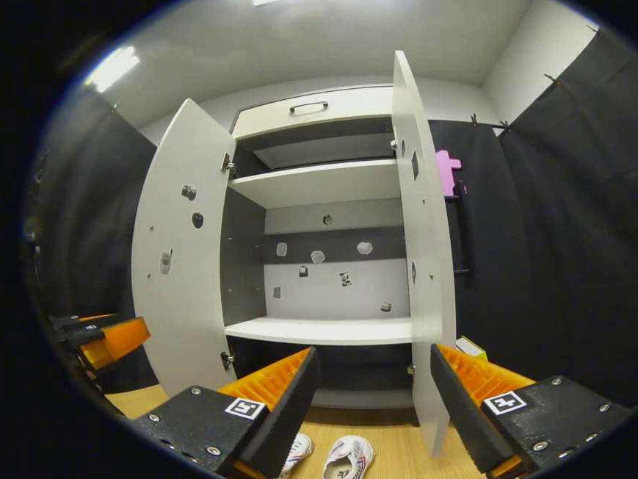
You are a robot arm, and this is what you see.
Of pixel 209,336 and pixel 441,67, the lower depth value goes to pixel 209,336.
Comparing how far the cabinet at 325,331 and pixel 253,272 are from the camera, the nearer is the cabinet at 325,331.
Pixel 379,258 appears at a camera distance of 77 cm.
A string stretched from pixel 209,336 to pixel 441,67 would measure 246 cm.
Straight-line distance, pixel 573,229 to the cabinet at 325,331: 91 cm.
